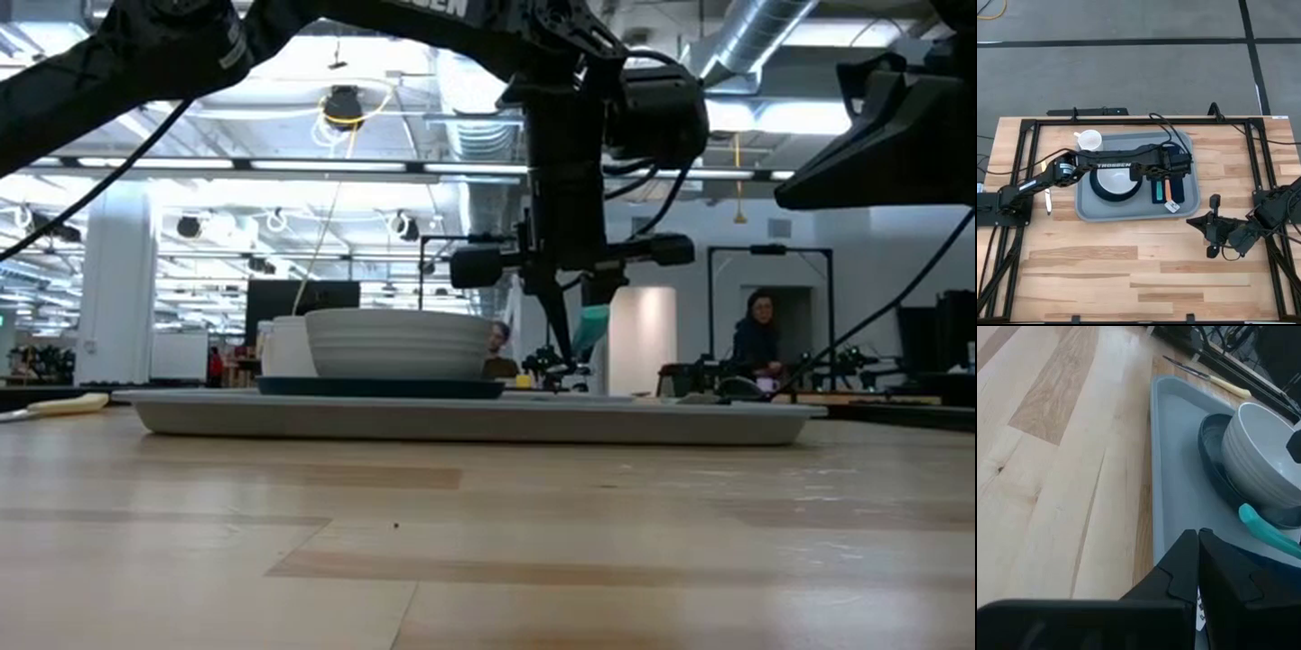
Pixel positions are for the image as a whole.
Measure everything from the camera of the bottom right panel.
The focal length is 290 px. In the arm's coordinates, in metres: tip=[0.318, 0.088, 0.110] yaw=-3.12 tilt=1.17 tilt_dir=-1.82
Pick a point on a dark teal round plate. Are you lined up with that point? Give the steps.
Dark teal round plate: pixel (1214, 461)
Where the gripper would land, going straight down: (1079, 626)
Offset right in the image ≈ 0.128 m
Offset up in the image ≈ 0.218 m
Image right, in the arm's axes = (cos(yaw), sin(yaw)) = (cos(-3.12), sin(-3.12)) = (-1.000, -0.022)
Image up, in the arm's axes = (-sin(yaw), cos(yaw)) = (0.022, -1.000)
Move = offset right * image right + offset up * image up = 0.128 * (-1.000, -0.022) + 0.218 * (0.022, -1.000) = (-0.123, -0.221) m
New position = tip + move = (0.318, 0.088) + (-0.123, -0.221) = (0.195, -0.133) m
Length of the move = sqrt((-0.123)^2 + (-0.221)^2) = 0.253 m
Lined up (within 0.02 m)? 0.253 >= 0.02, so no
